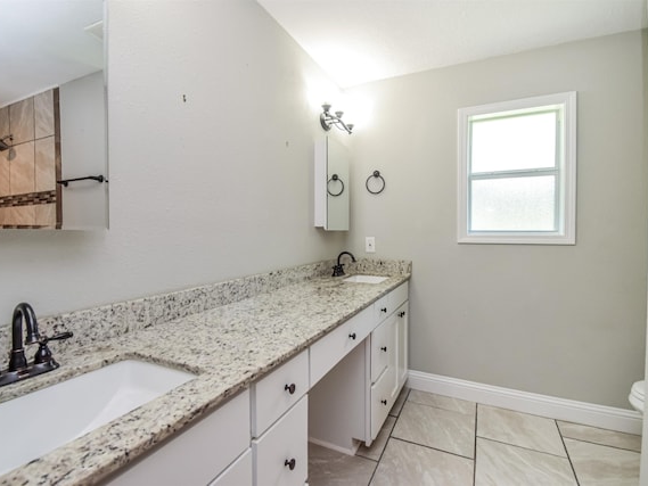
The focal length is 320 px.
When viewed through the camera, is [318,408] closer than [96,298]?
No

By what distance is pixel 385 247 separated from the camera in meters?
2.55

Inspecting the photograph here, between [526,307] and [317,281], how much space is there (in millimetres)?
1404

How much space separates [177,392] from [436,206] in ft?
7.06

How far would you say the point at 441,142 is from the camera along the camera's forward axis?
2.37 metres

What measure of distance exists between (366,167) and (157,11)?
1770 mm

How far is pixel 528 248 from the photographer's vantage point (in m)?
2.18

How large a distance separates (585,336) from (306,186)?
6.55ft

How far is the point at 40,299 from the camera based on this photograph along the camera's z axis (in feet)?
2.73

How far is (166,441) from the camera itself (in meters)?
0.56

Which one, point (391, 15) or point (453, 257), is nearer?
point (391, 15)

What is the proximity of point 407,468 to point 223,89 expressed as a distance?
202 cm

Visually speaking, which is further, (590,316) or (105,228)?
(590,316)

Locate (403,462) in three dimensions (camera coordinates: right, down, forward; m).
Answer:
(0.40, 1.12, 1.67)

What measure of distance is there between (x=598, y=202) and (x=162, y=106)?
7.95ft

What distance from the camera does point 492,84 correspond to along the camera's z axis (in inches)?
88.5

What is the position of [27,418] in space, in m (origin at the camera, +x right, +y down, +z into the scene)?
(-0.62, 0.37, 0.65)

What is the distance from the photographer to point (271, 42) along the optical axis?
1765 mm

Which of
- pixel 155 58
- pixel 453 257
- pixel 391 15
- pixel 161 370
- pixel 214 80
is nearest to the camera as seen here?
pixel 161 370

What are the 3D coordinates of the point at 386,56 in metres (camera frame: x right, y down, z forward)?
(0.42, -1.26, 2.20)

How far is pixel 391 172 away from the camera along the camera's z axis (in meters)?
2.52

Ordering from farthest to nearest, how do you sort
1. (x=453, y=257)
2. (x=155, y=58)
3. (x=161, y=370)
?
(x=453, y=257) > (x=155, y=58) > (x=161, y=370)

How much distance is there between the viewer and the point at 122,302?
1.02 m
